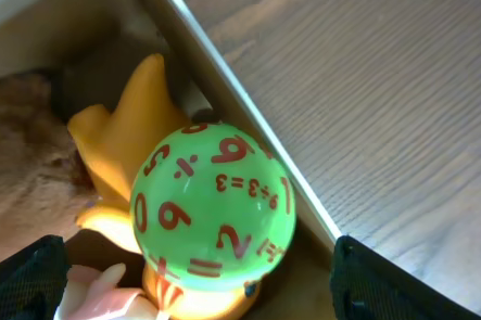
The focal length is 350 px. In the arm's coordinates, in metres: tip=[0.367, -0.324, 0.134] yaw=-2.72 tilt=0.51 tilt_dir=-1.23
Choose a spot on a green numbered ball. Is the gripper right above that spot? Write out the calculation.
Green numbered ball: pixel (213, 206)
Spot straight below the gripper: (187, 238)
Gap right in the picture ≈ 0.008 m
Gap up in the picture ≈ 0.010 m
Picture right, in the arm's axes = (cos(yaw), sin(yaw)) = (cos(-2.72), sin(-2.72)) = (-0.912, -0.409)
Picture up, in the arm's axes = (-sin(yaw), cos(yaw)) = (0.409, -0.912)
Move = gap right × picture right + gap up × picture up = 0.008 × (-0.912, -0.409) + 0.010 × (0.409, -0.912) = (-0.003, -0.012) m
New position = tip + move = (0.367, -0.324) + (-0.003, -0.012) = (0.364, -0.336) m
Length of the move = √((-0.003)² + (-0.012)²) = 0.012 m
Lined up (within 0.02 m)? 0.012 < 0.02, so yes
